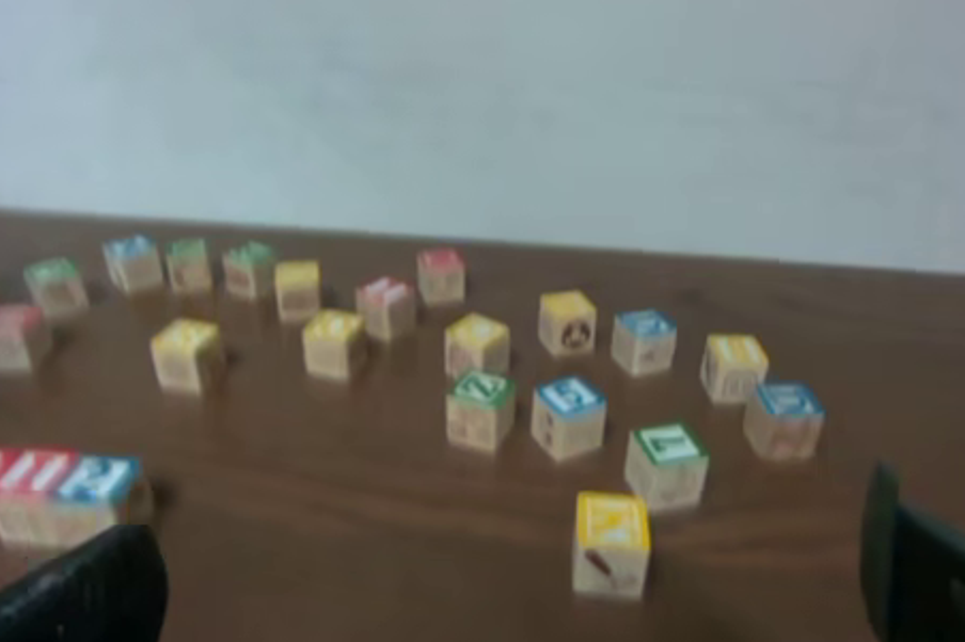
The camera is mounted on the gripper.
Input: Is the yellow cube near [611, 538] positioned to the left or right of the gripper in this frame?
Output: right
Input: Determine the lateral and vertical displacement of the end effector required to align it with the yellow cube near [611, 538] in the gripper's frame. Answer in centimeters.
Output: right by 4.6 and down by 13.1
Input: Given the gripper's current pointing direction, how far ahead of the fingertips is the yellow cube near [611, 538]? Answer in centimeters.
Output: 15.6
